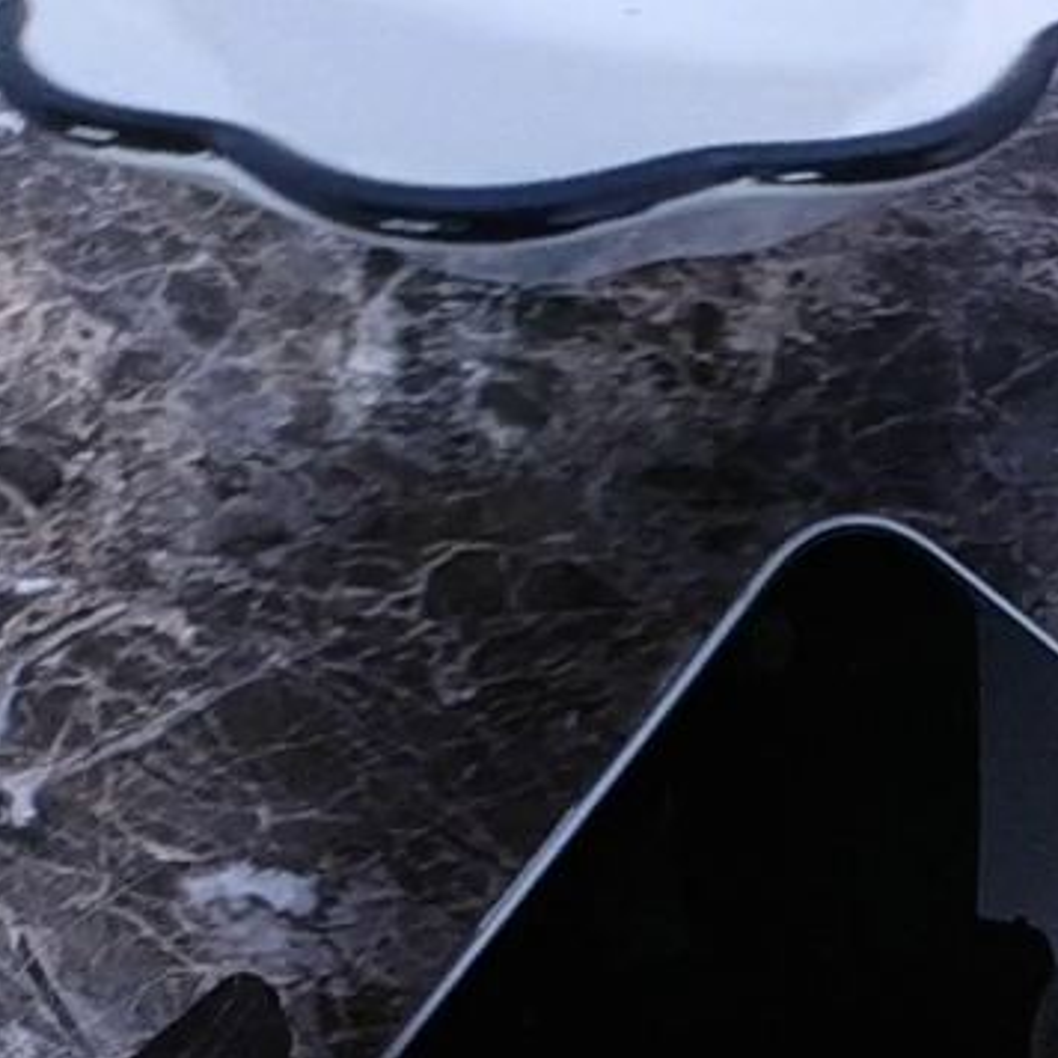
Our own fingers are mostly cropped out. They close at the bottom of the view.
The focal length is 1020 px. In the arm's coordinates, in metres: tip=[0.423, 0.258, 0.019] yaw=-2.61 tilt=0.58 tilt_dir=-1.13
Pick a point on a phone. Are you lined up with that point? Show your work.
Phone: pixel (738, 1011)
Spot straight below the gripper: (663, 1022)
Gap right in the picture: about 0.008 m
Gap up in the picture: about 0.001 m
Picture right, in the arm's axes = (cos(yaw), sin(yaw)) = (cos(-2.61), sin(-2.61)) = (-0.862, -0.507)
Picture up, in the arm's axes = (-sin(yaw), cos(yaw)) = (0.507, -0.862)
Move = gap right * picture right + gap up * picture up = 0.008 * (-0.862, -0.507) + 0.001 * (0.507, -0.862) = (-0.006, -0.005) m
Target = tip + move = (0.423, 0.258) + (-0.006, -0.005) = (0.417, 0.253) m
Distance to move = sqrt((-0.006)^2 + (-0.005)^2) = 0.008 m
Lined up (within 0.02 m)? 0.008 < 0.02, so yes
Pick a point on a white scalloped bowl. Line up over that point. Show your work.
White scalloped bowl: pixel (482, 31)
Spot straight below the gripper: (663, 1022)
Gap right in the picture: about -0.020 m
Gap up in the picture: about 0.108 m
Picture right, in the arm's axes = (cos(yaw), sin(yaw)) = (cos(-2.61), sin(-2.61)) = (-0.862, -0.507)
Picture up, in the arm's axes = (-sin(yaw), cos(yaw)) = (0.507, -0.862)
Move = gap right * picture right + gap up * picture up = -0.020 * (-0.862, -0.507) + 0.108 * (0.507, -0.862) = (0.072, -0.083) m
Target = tip + move = (0.423, 0.258) + (0.072, -0.083) = (0.495, 0.175) m
Distance to move = sqrt(0.072^2 + (-0.083)^2) = 0.110 m
Already lined up (within 0.02 m)? 0.110 >= 0.02, so no
